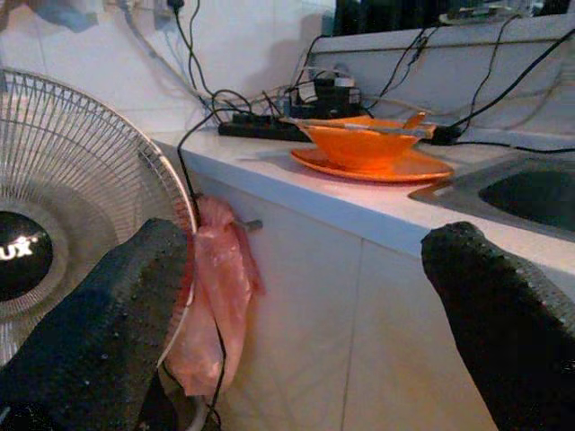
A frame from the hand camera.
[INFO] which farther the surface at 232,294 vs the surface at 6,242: the surface at 232,294
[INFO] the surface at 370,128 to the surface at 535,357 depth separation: 38 centimetres
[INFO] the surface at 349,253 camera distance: 39 centimetres
